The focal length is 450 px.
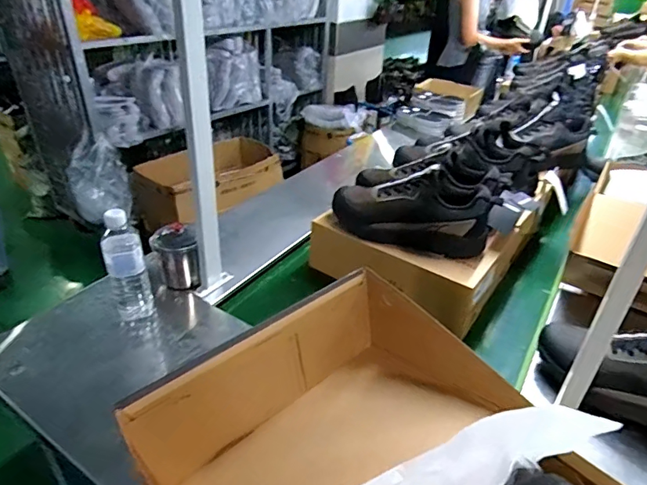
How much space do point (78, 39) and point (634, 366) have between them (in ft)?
6.497

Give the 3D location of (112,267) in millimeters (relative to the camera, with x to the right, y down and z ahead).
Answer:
(-368, 43, 784)

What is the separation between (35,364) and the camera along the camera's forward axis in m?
0.785

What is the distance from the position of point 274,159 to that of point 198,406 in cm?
184.6

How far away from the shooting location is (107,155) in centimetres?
186.4

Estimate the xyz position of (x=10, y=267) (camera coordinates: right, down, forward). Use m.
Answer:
(-1.419, 0.115, 2.038)

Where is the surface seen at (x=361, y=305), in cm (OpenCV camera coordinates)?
(5.6, 9.2, 65.7)

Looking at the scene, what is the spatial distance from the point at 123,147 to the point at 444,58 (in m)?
1.847

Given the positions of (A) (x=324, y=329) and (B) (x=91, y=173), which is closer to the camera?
(A) (x=324, y=329)

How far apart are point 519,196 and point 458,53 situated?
1.828 m

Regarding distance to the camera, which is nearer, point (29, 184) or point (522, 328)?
point (522, 328)

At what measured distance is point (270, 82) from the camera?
8.270ft

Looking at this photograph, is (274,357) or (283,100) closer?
(274,357)

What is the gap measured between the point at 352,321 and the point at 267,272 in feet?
1.364

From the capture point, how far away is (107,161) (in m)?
1.857

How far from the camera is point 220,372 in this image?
522mm

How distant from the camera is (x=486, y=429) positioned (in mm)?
388

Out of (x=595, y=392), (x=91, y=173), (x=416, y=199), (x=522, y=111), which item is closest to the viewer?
(x=595, y=392)

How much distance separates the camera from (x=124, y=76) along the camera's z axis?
2112 mm

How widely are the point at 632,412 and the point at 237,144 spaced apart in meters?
2.083

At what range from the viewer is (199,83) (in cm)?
71.8

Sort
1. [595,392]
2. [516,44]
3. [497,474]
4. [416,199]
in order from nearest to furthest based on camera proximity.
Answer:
[497,474], [595,392], [416,199], [516,44]

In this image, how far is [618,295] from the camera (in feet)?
1.618
